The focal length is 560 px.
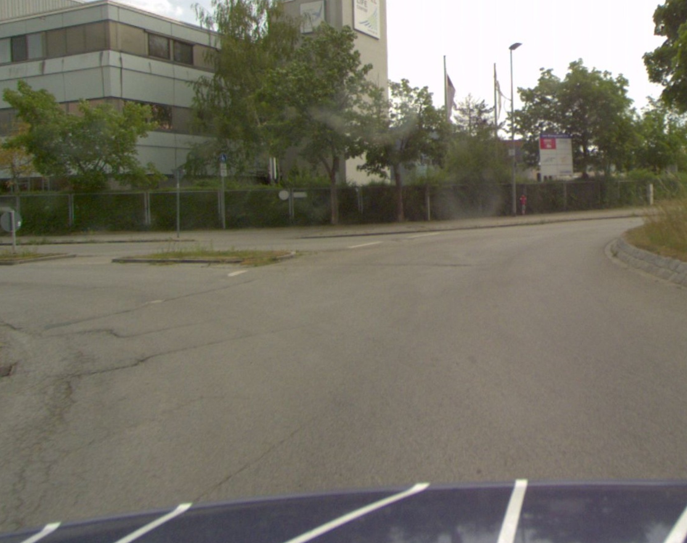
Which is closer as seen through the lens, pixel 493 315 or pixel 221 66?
pixel 493 315

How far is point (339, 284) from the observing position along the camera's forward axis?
10.9 meters

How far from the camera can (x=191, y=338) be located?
779cm

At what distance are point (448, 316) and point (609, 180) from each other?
27.1 m

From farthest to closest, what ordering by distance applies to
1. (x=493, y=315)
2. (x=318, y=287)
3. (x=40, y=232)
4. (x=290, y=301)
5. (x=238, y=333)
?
(x=40, y=232) > (x=318, y=287) > (x=290, y=301) > (x=238, y=333) > (x=493, y=315)

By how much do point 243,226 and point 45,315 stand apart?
665 inches

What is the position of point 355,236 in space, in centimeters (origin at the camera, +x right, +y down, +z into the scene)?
(66, -127, 2183)

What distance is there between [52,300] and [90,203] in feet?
57.5

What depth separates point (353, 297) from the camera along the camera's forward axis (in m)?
9.36

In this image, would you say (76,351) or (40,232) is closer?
(76,351)

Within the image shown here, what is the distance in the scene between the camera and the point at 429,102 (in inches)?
932

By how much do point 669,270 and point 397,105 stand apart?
63.3ft

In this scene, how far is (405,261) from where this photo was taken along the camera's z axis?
13.5m

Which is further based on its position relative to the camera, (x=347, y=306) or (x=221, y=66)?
(x=221, y=66)

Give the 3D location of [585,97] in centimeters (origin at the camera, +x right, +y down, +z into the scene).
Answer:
(1315, -945, 2802)

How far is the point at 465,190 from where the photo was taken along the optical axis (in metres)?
26.4

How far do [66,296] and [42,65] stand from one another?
32.8 m

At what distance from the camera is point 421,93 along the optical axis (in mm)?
22625

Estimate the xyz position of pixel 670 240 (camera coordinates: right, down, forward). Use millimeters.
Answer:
(5733, -446, 8831)

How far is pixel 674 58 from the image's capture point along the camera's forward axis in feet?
31.5

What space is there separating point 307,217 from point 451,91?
1131 centimetres

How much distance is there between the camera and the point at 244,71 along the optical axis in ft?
112

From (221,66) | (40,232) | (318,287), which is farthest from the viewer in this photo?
(221,66)
